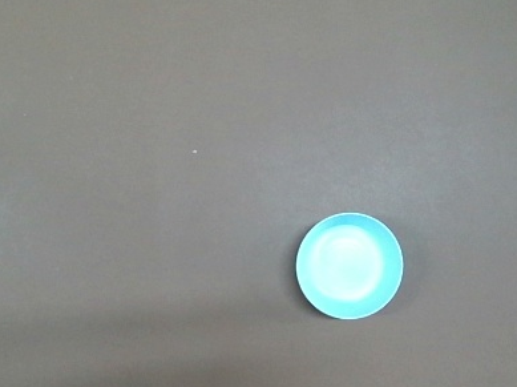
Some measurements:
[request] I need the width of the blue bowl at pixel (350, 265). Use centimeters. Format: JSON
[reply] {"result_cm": 12.3}
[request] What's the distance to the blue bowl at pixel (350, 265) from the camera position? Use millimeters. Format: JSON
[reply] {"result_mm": 617}
